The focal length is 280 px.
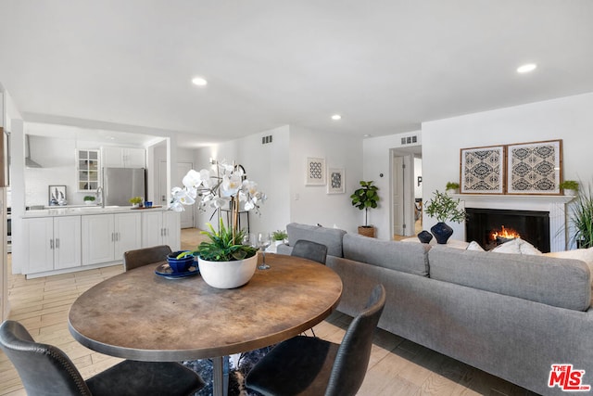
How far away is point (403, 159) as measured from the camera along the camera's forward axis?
7.27m

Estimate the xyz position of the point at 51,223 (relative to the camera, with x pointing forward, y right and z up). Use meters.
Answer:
(4.23, -3.64, -0.37)

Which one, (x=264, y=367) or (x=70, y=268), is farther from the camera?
(x=70, y=268)

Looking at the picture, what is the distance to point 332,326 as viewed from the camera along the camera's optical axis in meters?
2.62

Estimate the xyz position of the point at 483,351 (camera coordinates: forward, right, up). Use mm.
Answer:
(1763, 1155, -952)

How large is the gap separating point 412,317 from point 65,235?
492 cm

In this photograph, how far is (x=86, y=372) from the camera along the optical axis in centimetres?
201

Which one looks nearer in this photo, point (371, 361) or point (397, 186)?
point (371, 361)

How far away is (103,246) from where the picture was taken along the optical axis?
464cm

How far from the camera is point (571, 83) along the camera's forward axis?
332cm

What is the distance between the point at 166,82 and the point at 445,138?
441 cm

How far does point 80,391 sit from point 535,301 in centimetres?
214

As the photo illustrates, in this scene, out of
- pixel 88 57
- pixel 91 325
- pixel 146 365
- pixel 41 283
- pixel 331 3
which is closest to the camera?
pixel 91 325

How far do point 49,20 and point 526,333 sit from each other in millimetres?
3669

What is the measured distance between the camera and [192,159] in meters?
8.69

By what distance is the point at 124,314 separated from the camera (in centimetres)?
114

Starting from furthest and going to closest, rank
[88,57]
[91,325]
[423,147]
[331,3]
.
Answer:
[423,147]
[88,57]
[331,3]
[91,325]

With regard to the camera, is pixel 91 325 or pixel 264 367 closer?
pixel 91 325

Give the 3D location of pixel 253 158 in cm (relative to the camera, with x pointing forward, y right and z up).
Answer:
(636, -96, 89)

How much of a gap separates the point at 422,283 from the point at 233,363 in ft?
4.98

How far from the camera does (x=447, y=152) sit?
4.92 metres

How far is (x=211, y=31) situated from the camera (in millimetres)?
2162

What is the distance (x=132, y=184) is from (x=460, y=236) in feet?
22.6
